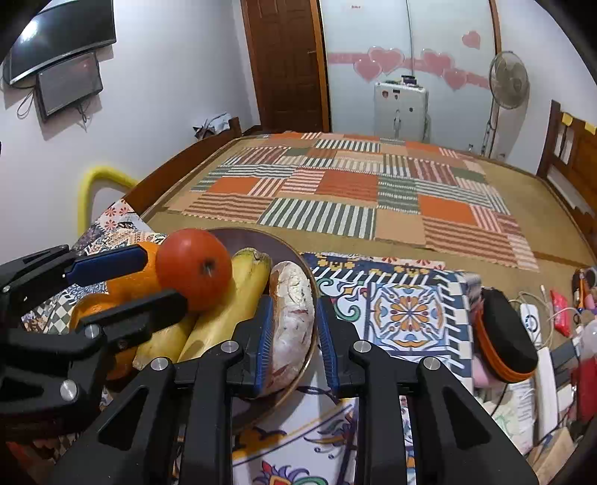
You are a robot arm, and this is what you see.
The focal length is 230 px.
Query: Need the closer of the surface at (433, 361) and the surface at (458, 281) to the camera. Reply in plain English.
Result: The surface at (433, 361), by the look of it.
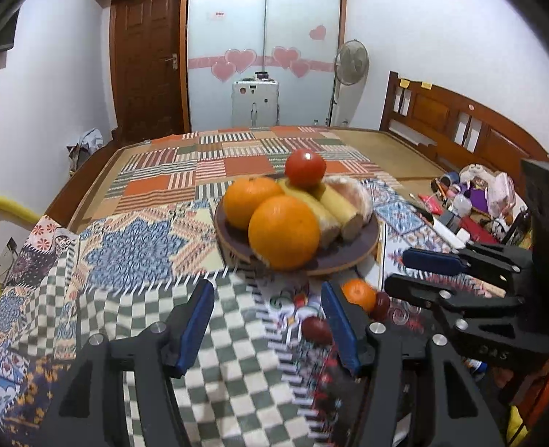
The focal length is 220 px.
Query: Need the closer of the surface at (416, 83) and the surface at (83, 213) to the camera. Reply in plain English.
Result: The surface at (83, 213), by the look of it.
